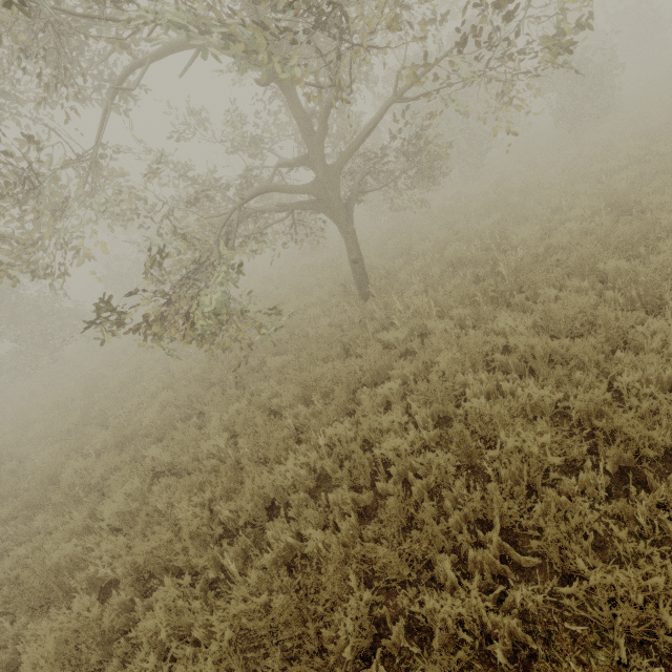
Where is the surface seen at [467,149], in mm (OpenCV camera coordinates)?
(6091, -8615, 15531)

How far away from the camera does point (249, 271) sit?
19.8 metres

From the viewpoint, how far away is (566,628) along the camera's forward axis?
269 centimetres

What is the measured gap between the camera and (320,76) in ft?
30.8

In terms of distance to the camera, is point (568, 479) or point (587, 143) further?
point (587, 143)

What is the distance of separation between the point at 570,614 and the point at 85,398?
14085mm

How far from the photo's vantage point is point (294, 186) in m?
7.94

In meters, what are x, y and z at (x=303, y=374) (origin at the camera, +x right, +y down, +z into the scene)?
(-0.60, 0.72, 6.27)

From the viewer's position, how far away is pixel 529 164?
13.8 metres

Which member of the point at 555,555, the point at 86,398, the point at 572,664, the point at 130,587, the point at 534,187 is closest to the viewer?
the point at 572,664

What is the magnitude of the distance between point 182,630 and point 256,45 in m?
7.38

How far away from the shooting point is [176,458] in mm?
6492

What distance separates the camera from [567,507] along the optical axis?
11.0 ft

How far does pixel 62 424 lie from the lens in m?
10.4

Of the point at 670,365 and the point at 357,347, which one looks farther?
the point at 357,347

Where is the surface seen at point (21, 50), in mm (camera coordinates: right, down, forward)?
(-3696, -3351, 3949)

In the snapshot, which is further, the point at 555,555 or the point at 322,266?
the point at 322,266

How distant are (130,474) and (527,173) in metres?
15.5

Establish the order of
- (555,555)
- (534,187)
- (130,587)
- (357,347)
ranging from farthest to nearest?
(534,187), (357,347), (130,587), (555,555)

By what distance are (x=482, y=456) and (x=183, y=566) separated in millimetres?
4098

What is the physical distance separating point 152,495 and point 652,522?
666 centimetres

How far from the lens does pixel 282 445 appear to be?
526 centimetres

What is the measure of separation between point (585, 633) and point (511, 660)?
0.61m
